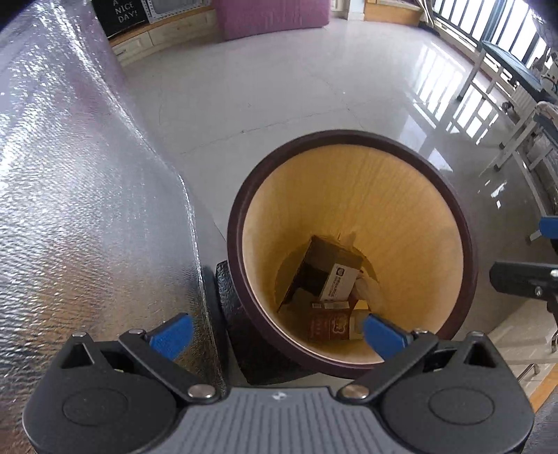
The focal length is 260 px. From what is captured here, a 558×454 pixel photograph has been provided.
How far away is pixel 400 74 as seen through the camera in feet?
3.55

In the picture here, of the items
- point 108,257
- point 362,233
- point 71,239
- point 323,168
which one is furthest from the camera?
point 362,233

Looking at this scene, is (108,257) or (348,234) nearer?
(108,257)

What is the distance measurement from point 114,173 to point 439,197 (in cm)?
34.6

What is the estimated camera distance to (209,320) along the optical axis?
1.163ft

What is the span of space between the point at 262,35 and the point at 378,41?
786mm

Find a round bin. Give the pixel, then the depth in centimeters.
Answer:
(352, 139), 26.2 centimeters

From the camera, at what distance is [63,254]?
121 millimetres

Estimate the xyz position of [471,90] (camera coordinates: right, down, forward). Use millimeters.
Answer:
(1245, -1064, 1084)

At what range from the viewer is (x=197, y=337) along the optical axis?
29.4 centimetres

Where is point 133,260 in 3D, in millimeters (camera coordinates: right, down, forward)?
(-134, 5, 212)

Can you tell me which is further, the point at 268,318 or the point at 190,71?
the point at 190,71

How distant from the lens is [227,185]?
85.0 centimetres

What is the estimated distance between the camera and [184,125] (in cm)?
96.2

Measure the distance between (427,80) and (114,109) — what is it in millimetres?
1587

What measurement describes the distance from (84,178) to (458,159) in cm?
123.0

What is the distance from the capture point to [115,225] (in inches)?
7.67

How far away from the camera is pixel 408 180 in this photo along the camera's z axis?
27.7cm

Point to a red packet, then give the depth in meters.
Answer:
[327, 324], 0.372 meters
